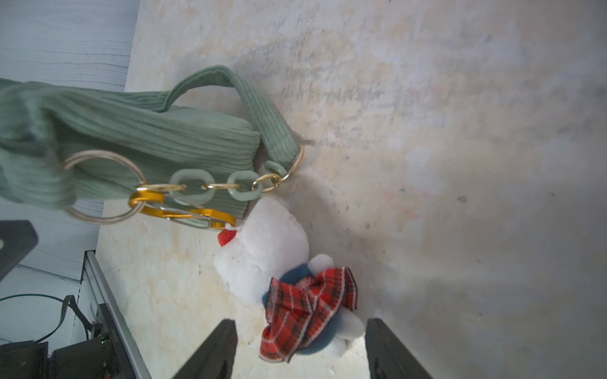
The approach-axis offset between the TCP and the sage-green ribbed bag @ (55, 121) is 0.025 m.
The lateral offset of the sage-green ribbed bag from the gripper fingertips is 0.097 m left.
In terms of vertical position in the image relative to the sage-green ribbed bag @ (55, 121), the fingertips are further down.
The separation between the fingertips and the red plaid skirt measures 0.012 m.
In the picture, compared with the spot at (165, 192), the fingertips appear lower.
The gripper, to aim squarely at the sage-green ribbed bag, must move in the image up.
